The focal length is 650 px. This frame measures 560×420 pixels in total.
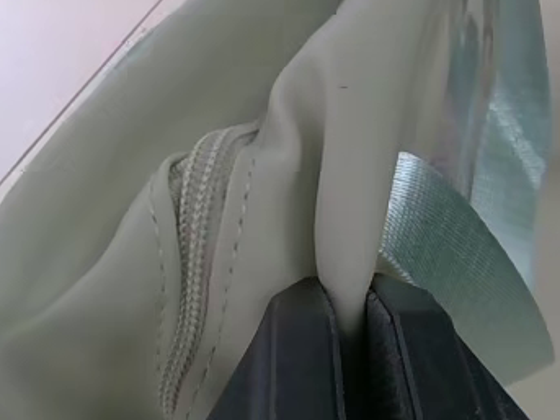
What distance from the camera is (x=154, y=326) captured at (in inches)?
4.12

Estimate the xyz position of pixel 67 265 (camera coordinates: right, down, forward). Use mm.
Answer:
(-39, 11, 119)

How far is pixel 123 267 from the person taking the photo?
106mm

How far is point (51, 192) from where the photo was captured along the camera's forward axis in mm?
123

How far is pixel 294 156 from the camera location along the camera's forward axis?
9.5 centimetres

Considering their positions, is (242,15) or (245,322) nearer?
(245,322)

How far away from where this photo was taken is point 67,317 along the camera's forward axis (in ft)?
0.360

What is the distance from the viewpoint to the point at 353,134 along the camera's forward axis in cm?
9.4

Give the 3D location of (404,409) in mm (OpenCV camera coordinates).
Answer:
(13, 20, 64)

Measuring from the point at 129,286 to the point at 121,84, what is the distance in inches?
1.88

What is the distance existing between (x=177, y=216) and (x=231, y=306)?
1.7cm

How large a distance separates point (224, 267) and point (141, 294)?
0.018 m

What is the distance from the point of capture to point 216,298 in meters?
0.097

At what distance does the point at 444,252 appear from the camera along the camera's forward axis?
0.118 m

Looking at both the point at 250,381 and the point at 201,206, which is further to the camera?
the point at 201,206

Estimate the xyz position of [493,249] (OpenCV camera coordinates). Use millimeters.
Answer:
(42, 8, 127)

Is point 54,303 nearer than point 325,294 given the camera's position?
No

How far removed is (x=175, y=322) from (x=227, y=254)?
15 millimetres

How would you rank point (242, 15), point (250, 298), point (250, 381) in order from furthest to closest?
point (242, 15) → point (250, 298) → point (250, 381)

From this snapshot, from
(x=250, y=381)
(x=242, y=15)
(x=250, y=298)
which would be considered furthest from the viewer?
(x=242, y=15)

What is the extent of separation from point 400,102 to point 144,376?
6.2 cm

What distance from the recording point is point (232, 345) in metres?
0.097
